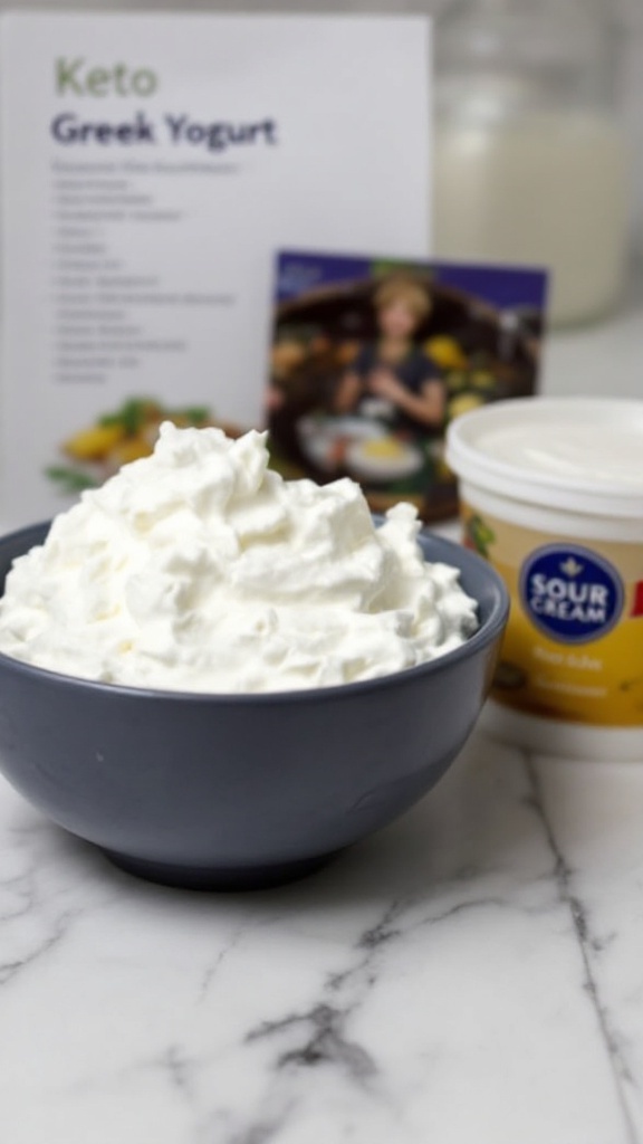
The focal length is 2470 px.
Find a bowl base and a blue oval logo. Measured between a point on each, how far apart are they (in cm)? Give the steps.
Bowl base: at (220, 871), depth ≈ 77.2 cm
Blue oval logo: at (570, 592), depth ≈ 86.1 cm
Difference across the image ≈ 14.7 cm
Depth difference = 86.1 - 77.2 = 8.9 cm
Total distance = √(difference across the image² + depth difference²) = √(14.7² + 8.9²) = 17.2 cm
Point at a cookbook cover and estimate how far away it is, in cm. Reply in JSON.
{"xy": [393, 366], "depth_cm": 107.9}
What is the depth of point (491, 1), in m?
1.274
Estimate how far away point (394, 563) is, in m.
0.796
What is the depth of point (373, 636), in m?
0.763
